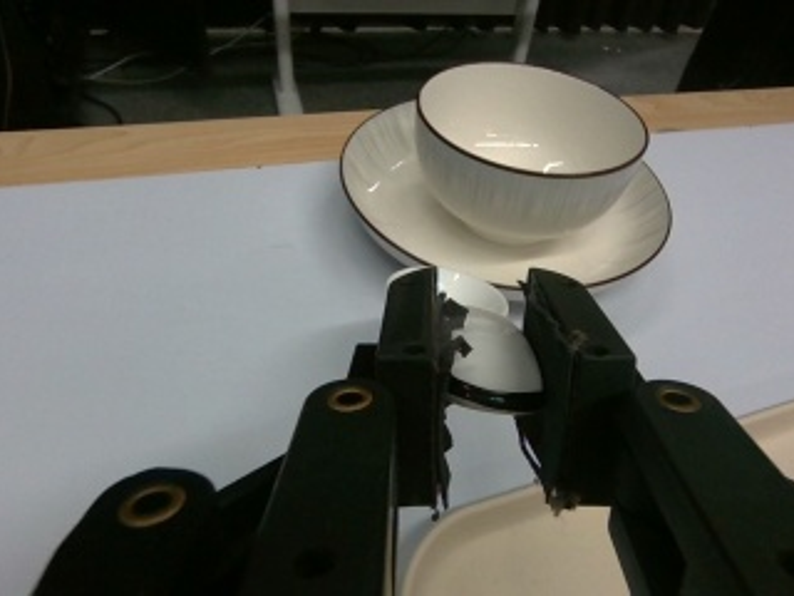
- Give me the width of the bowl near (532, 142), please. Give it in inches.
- 3.9 inches
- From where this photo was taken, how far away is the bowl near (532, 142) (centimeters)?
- 31.1 centimeters
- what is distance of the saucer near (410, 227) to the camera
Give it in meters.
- 0.295 meters
